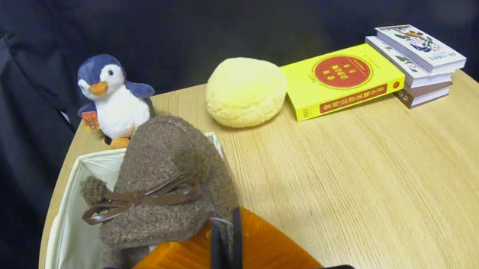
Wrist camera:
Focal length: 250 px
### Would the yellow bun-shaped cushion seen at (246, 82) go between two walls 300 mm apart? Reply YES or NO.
YES

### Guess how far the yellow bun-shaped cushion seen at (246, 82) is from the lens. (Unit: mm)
442 mm

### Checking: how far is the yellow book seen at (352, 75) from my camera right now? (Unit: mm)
494 mm

